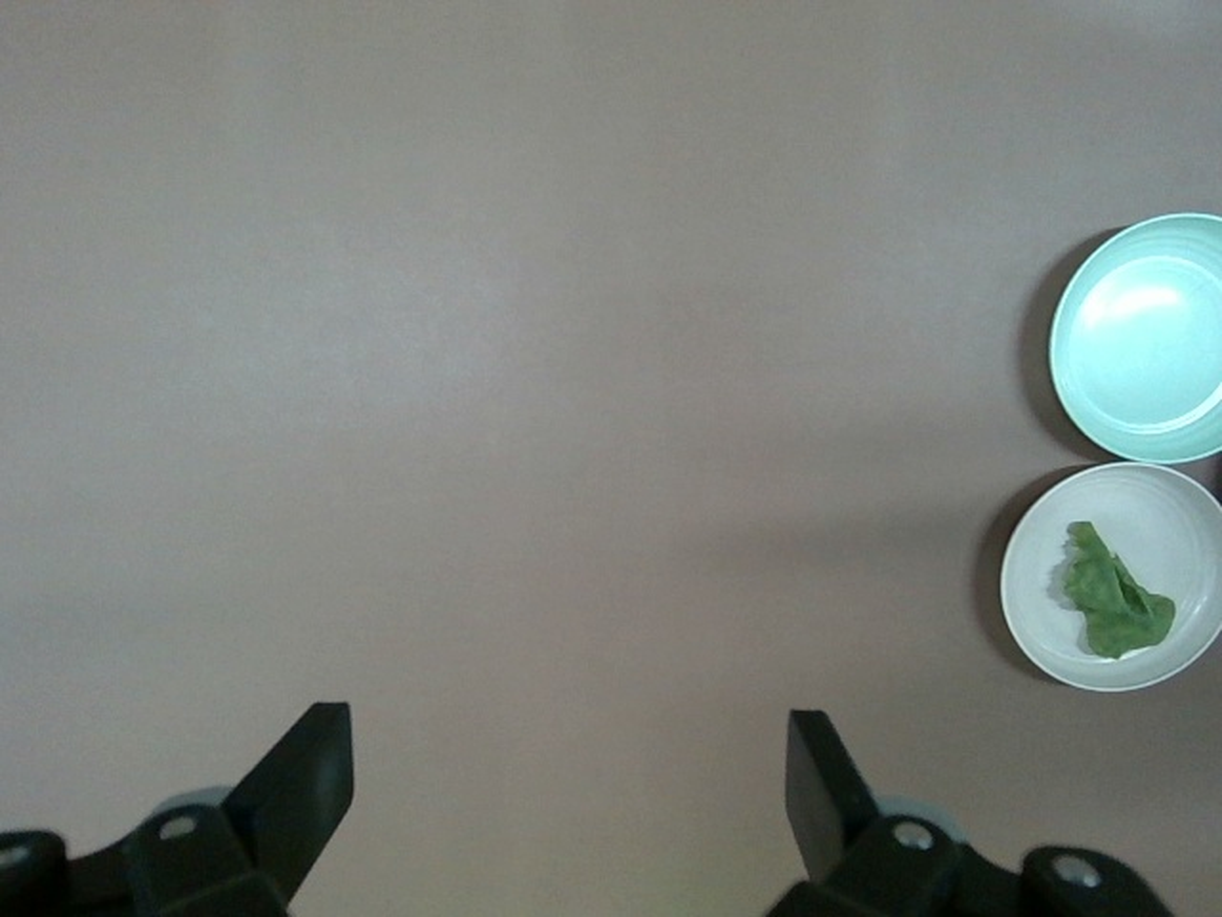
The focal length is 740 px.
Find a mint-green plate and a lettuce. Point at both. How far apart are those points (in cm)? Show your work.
Mint-green plate: at (1146, 333), depth ≈ 60.4 cm
Lettuce: at (1116, 595), depth ≈ 60.9 cm
Offset across the image ≈ 21.7 cm
Depth offset = 60.9 − 60.4 = 0.5 cm
Distance = √(offset across the image² + depth offset²) = √(21.7² + 0.5²) = 21.7 cm
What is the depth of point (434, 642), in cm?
65.5
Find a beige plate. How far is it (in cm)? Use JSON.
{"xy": [1030, 604], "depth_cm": 63.4}
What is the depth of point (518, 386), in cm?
62.5
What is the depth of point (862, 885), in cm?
9.2
